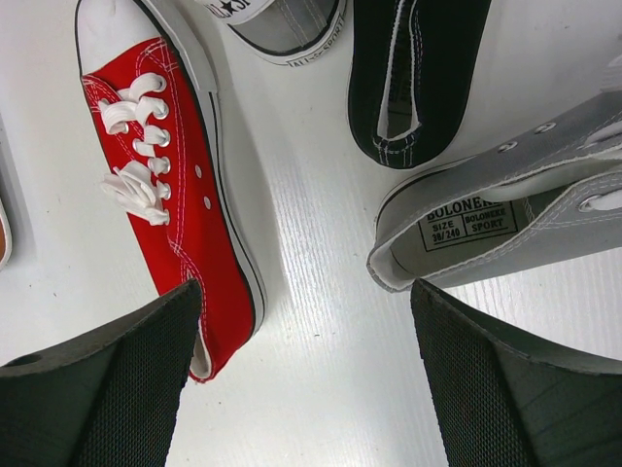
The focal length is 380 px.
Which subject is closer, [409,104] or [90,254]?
[409,104]

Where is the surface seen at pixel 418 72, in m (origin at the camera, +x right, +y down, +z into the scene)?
(0.048, -0.071, 0.165)

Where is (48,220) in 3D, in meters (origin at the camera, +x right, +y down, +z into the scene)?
(-0.223, -0.012, 0.321)

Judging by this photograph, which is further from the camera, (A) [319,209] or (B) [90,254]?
(B) [90,254]

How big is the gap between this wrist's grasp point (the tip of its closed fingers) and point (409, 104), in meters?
0.09

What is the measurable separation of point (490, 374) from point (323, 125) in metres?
0.19

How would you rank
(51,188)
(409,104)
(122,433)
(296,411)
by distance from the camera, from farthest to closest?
(51,188)
(296,411)
(409,104)
(122,433)

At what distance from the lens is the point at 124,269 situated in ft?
1.01

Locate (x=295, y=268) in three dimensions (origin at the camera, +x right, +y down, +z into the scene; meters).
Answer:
(-0.009, 0.023, 0.265)

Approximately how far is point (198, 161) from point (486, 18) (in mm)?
170

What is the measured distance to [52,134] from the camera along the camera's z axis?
0.30 meters

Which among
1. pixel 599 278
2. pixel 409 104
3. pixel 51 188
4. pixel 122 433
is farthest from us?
pixel 51 188

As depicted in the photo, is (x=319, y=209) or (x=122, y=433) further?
(x=319, y=209)

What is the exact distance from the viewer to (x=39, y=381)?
6.1 centimetres

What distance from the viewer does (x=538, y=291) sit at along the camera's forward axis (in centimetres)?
22.4

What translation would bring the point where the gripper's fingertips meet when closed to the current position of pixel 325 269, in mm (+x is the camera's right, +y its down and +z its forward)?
(13, 3, 111)

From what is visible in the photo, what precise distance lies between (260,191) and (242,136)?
1.52 inches

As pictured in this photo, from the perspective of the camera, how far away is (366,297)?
25.5cm

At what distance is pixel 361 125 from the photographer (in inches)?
7.40

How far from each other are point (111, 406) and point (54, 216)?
0.973 ft

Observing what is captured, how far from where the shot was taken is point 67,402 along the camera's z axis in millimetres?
68

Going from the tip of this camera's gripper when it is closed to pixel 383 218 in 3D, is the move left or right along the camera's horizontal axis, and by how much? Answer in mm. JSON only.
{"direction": "right", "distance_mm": 41}

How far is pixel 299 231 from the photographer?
0.849 ft

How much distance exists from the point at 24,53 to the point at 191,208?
8.42 inches

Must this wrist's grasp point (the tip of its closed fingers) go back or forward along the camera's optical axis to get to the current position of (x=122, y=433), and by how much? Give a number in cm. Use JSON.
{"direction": "back", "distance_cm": 6.2}

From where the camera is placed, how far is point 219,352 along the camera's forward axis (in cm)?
22.4

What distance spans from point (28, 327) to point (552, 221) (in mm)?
428
